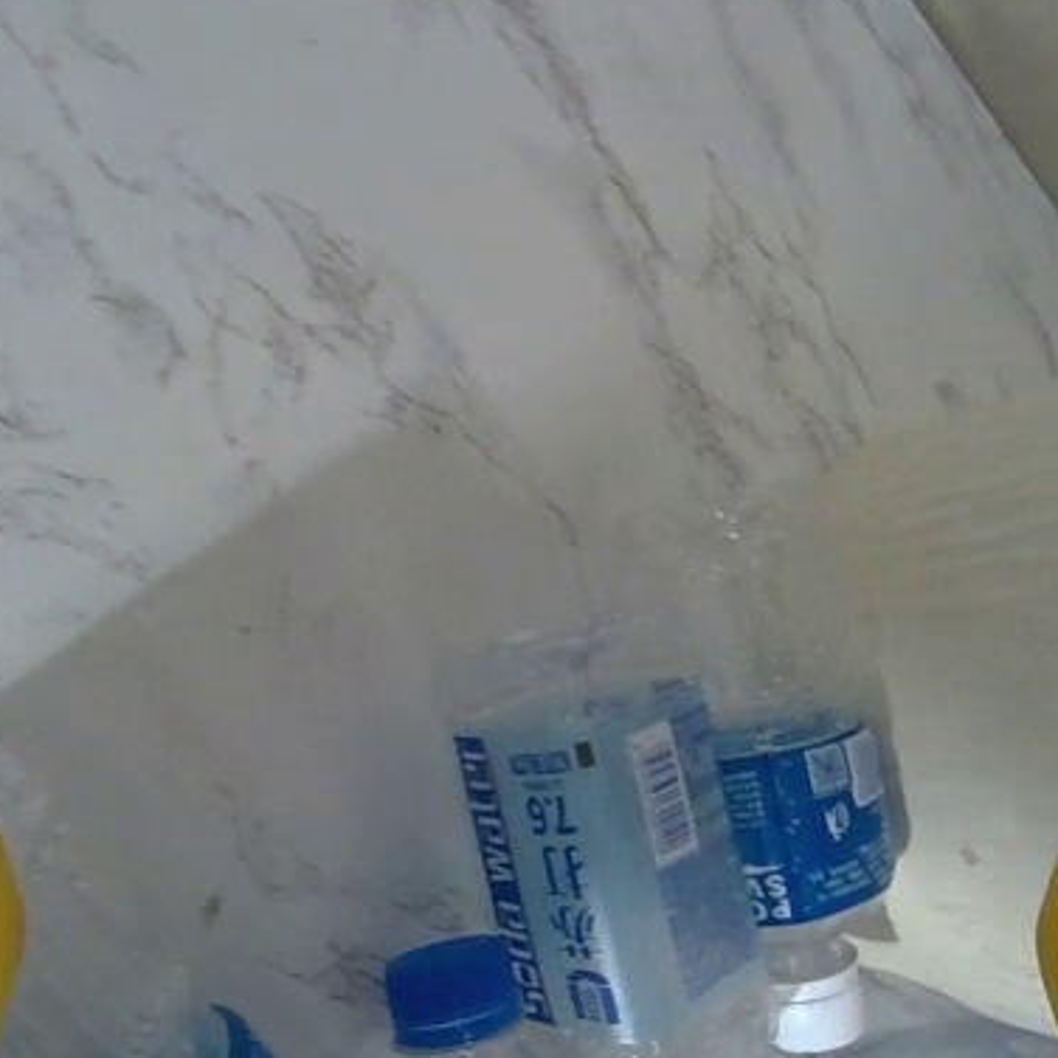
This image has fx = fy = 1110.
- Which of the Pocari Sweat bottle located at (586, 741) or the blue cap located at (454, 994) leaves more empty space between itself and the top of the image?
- the blue cap
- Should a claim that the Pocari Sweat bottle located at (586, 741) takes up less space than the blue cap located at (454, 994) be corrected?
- yes
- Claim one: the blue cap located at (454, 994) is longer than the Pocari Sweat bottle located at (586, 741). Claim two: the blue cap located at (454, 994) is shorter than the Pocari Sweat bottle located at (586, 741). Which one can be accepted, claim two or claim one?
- claim two
